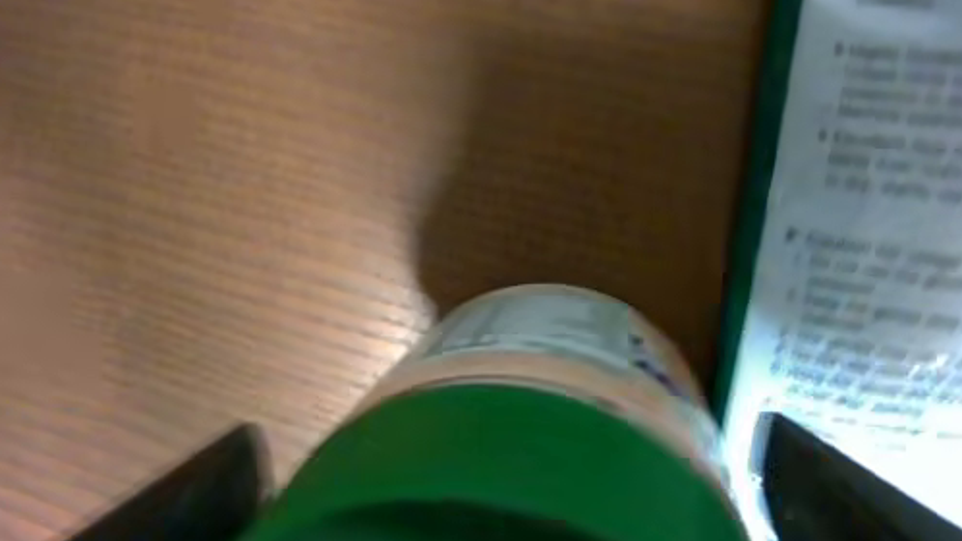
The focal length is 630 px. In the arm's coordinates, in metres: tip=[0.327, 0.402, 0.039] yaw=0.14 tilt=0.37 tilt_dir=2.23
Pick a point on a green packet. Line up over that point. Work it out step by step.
Green packet: at (932, 192)
Where the gripper would land: (536, 385)
Error right in the image: about 0.069 m
Error up in the image: about 0.043 m
Image right, in the arm's axes = (cos(yaw), sin(yaw)) = (cos(0.14), sin(0.14)) = (0.990, 0.140)
Image up, in the arm's axes = (-sin(yaw), cos(yaw)) = (-0.140, 0.990)
Move = error right * image right + error up * image up = 0.069 * (0.990, 0.140) + 0.043 * (-0.140, 0.990) = (0.062, 0.052) m
New position = tip + move = (0.327, 0.402) + (0.062, 0.052) = (0.389, 0.454) m
Distance to move = sqrt(0.062^2 + 0.052^2) = 0.081 m
Lined up to begin with (within 0.02 m)? 0.081 >= 0.02, so no
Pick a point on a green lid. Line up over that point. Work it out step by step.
Green lid: at (524, 470)
Where the gripper would land: (536, 385)
Error right in the image: about 0.010 m
Error up in the image: about 0.019 m, ignoring height (the point only appears below the landing spot because of the viewpoint)
Image right, in the arm's axes = (cos(yaw), sin(yaw)) = (cos(0.14), sin(0.14)) = (0.990, 0.140)
Image up, in the arm's axes = (-sin(yaw), cos(yaw)) = (-0.140, 0.990)
Move = error right * image right + error up * image up = 0.010 * (0.990, 0.140) + 0.019 * (-0.140, 0.990) = (0.007, 0.020) m
New position = tip + move = (0.327, 0.402) + (0.007, 0.020) = (0.334, 0.422) m
Distance to move = sqrt(0.007^2 + 0.020^2) = 0.021 m
Lined up to begin with (within 0.02 m)? 0.021 >= 0.02, so no
